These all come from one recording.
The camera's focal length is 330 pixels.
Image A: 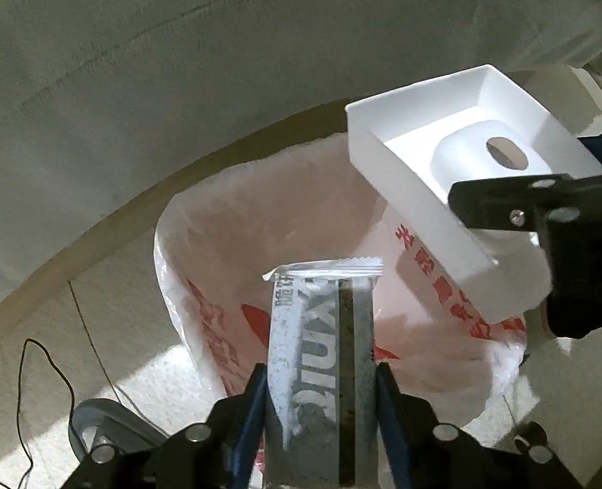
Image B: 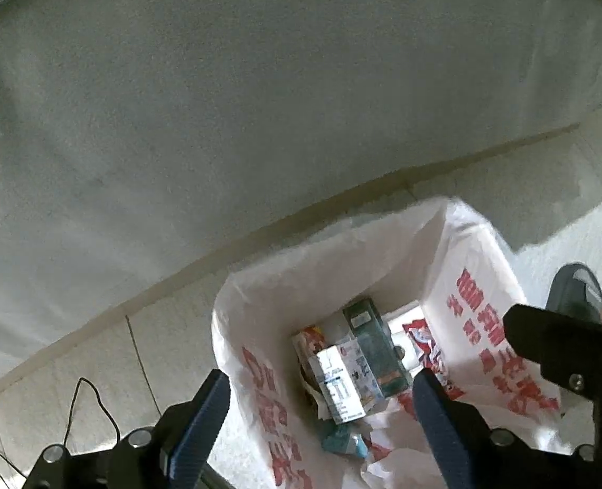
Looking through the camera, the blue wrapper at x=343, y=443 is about 30.2 cm away.
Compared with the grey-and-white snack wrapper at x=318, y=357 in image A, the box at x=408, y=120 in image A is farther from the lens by 2.9 cm.
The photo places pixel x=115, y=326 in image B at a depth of 45.0 cm.
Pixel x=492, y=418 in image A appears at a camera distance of 38.8 cm.
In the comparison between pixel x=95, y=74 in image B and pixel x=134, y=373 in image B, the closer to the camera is pixel x=95, y=74 in image B.
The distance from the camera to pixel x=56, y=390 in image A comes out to 34.8 cm.
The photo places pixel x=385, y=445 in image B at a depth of 30.9 cm.
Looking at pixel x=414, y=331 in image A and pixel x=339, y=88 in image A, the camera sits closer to pixel x=339, y=88 in image A.
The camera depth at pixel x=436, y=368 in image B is 33.9 cm.
